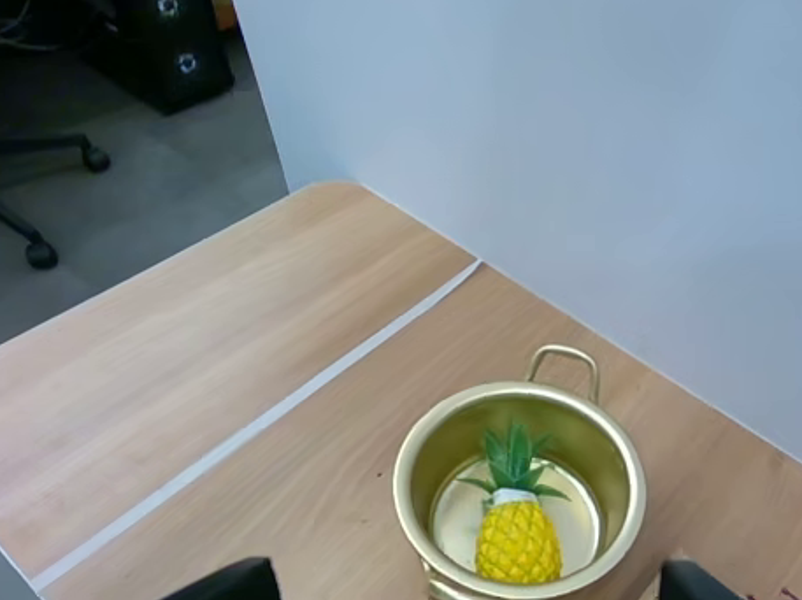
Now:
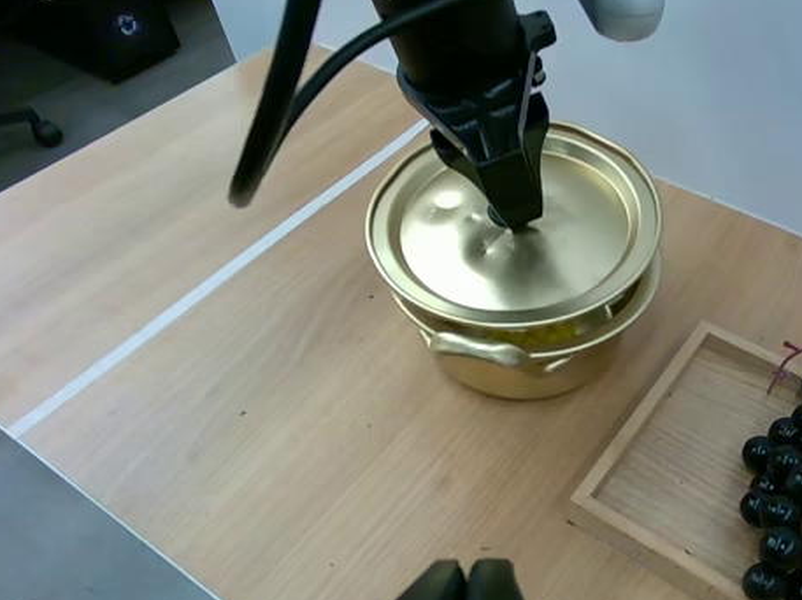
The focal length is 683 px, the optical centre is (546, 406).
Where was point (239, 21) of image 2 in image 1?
[291, 147]
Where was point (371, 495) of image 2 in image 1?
out of view
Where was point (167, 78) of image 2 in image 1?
[217, 114]
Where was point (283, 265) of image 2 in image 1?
[301, 431]
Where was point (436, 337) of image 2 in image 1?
[429, 582]
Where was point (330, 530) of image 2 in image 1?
out of view
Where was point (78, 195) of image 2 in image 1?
[122, 329]
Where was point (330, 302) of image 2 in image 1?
[341, 477]
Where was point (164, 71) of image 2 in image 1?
[215, 107]
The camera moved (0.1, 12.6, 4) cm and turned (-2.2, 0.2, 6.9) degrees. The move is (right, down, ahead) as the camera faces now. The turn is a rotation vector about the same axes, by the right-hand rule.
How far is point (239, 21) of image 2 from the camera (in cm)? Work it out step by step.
Match in image 1: (291, 147)
Lens distortion: small
Corrected for the turn = (291, 147) rotated by (2.2, -0.2, -6.9) degrees = (253, 150)
Shift in y = 150 - 21 = 129 px
Pixels from centre = 150 - 406 = -256 px
Depth = (focal length * move down - pixels from centre * move ahead) / shift = (683 * 12.6 - (-256) * 4) / 129 = (8605.8 - (-1024)) / 129 = 9629.8 / 129 = 74.6 cm
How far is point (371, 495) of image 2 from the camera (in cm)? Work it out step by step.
Match in image 1: out of view, so can't triangulate
Estimated depth: about 39.2 cm
